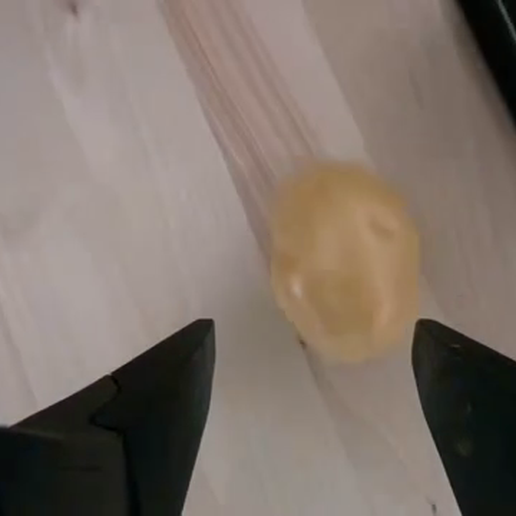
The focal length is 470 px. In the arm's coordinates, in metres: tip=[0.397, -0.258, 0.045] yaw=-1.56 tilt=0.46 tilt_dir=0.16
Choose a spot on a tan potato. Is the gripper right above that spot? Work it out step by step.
Tan potato: pixel (344, 260)
Spot straight below the gripper: (316, 338)
Gap right in the picture ≈ 0.008 m
Gap up in the picture ≈ 0.023 m
Picture right, in the arm's axes = (cos(yaw), sin(yaw)) = (cos(-1.56), sin(-1.56)) = (0.011, -1.000)
Picture up, in the arm's axes = (-sin(yaw), cos(yaw)) = (1.000, 0.011)
Move = gap right × picture right + gap up × picture up = 0.008 × (0.011, -1.000) + 0.023 × (1.000, 0.011) = (0.023, -0.008) m
Target = tip + move = (0.397, -0.258) + (0.023, -0.008) = (0.420, -0.266) m
Length of the move = √(0.023² + (-0.008)²) = 0.024 m
Lined up (within 0.02 m)? 0.024 ≥ 0.02, so no
